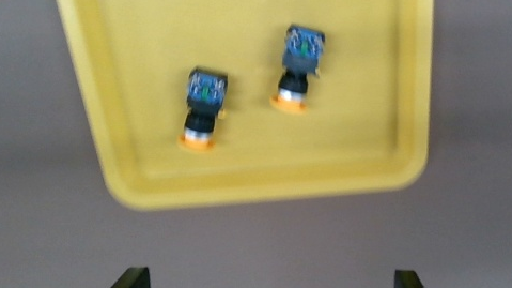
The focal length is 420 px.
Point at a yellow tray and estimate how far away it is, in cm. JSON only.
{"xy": [157, 3], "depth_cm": 39.4}
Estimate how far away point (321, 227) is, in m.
0.486
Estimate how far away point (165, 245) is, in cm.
48.6
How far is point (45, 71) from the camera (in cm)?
40.9
